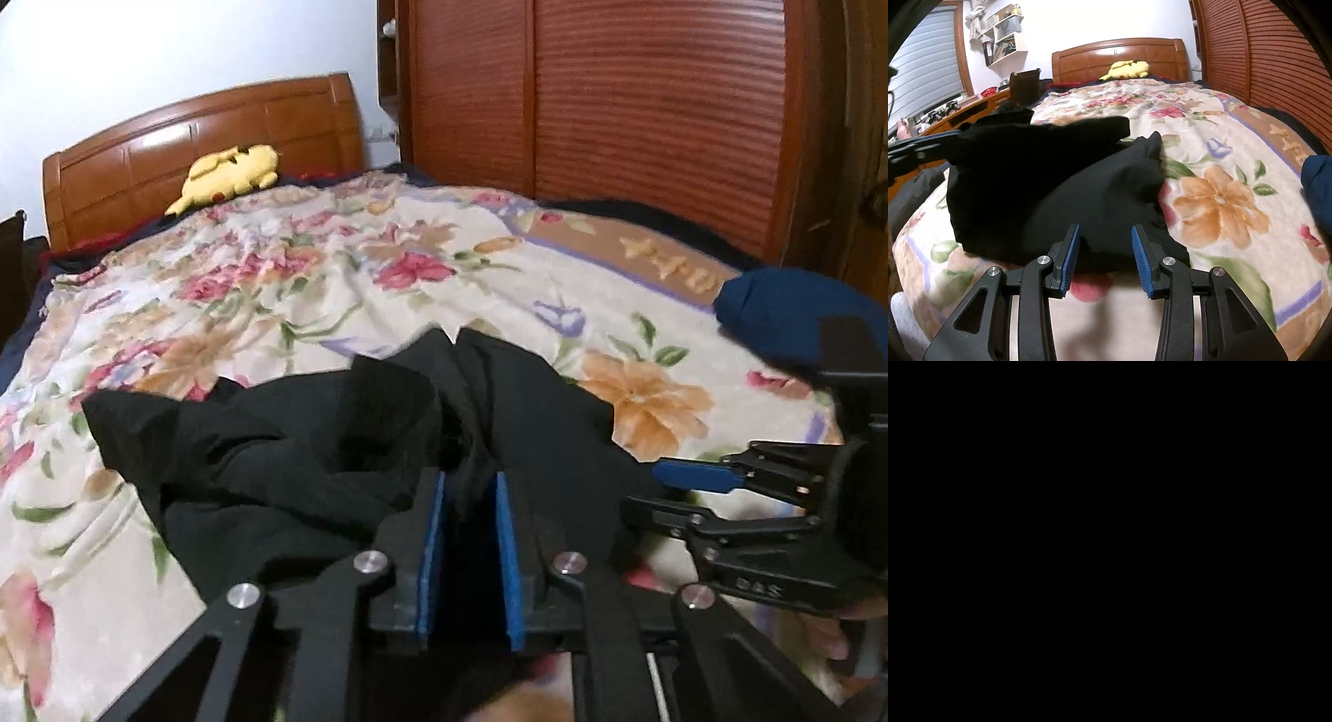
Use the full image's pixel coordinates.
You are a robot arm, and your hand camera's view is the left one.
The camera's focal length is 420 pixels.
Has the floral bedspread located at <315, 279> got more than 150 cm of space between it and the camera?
No.
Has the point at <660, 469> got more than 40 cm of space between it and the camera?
No.
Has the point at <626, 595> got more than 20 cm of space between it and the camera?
No.
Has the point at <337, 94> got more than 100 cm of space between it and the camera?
Yes.
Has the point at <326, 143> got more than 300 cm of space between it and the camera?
No.
